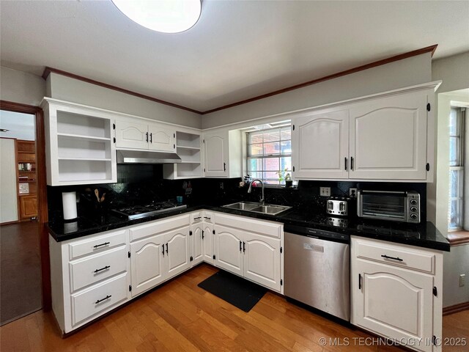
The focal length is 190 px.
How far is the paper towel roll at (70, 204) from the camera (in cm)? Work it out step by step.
Opposite edges: (68, 191), (70, 220)
Physical size ≈ 29.8 cm
Apparent size = √((70 - 68)² + (220 - 191)²) = 29 px
Distance from the camera = focal length × physical size / apparent size = 190 × 29.8 / 29 = 195.2 cm
